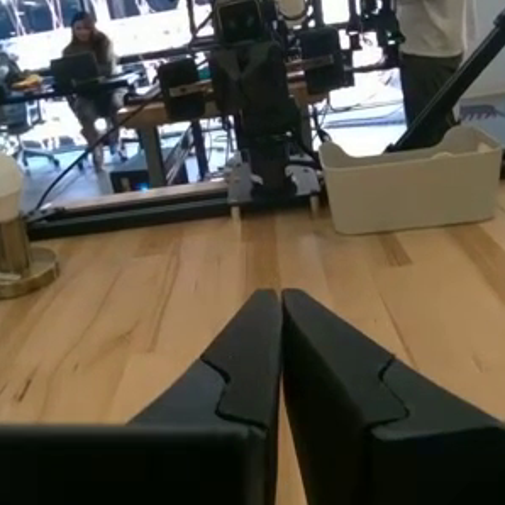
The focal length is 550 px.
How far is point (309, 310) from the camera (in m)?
0.094
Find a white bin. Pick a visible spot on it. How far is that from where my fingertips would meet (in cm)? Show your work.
Where the fingertips would meet: at (281, 318), depth ≈ 11.0 cm
White bin: at (424, 188), depth ≈ 59.8 cm
Ahead = object depth - fingertip depth = 59.8 - 11.0 = 48.8 cm
Right of the fingertips ≈ 20.1 cm
Down from the fingertips ≈ -5.6 cm
Distance = √(ahead² + right² + down²) = √(48.8² + 20.1² + (-5.6)²) = 53.1 cm
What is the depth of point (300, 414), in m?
0.087
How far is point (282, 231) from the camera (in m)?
0.678
